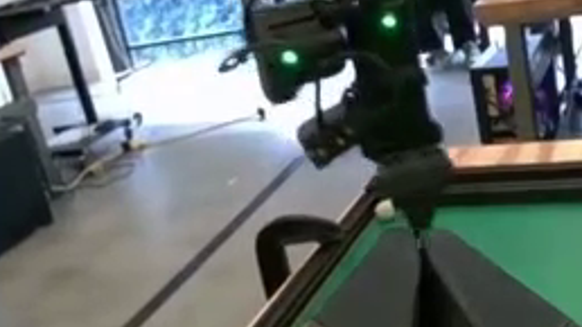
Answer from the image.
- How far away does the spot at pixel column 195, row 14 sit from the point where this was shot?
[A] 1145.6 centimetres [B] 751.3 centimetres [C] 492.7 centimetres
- C
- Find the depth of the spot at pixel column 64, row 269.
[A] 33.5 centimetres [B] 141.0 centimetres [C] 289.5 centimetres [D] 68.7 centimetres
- C
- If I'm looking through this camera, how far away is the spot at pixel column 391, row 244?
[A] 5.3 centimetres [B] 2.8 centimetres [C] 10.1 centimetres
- C
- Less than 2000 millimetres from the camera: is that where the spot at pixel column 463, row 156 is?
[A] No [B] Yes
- B
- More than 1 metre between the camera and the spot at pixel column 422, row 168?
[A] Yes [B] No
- B
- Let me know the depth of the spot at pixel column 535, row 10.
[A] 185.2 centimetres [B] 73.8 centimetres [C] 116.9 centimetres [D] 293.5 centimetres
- A
